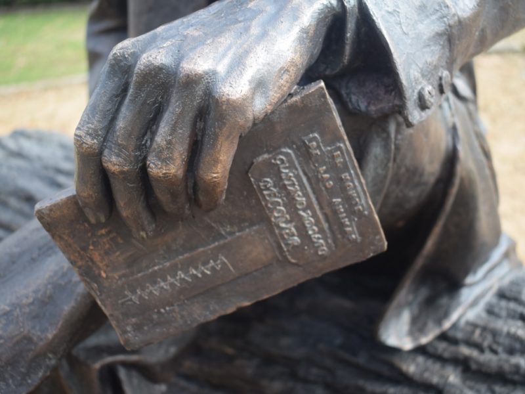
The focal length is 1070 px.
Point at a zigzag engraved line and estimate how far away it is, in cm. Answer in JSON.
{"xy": [175, 280], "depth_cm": 62.2}
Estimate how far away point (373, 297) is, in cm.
82.5
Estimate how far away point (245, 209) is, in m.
0.61
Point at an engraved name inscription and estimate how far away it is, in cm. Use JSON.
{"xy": [290, 207], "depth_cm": 60.4}
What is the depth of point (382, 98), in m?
0.62
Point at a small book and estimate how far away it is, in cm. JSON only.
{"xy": [235, 239], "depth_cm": 61.4}
